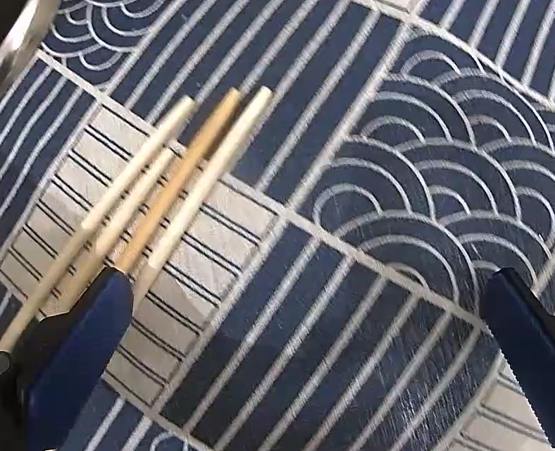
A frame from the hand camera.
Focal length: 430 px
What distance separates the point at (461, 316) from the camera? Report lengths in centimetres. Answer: 11.5cm
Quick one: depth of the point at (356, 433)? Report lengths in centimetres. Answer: 11.4cm
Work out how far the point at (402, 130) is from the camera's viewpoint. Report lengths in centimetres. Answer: 12.4cm
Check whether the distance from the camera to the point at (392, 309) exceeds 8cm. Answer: yes
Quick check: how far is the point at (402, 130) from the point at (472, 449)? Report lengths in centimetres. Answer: 10.1cm
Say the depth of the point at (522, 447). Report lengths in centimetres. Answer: 10.6cm
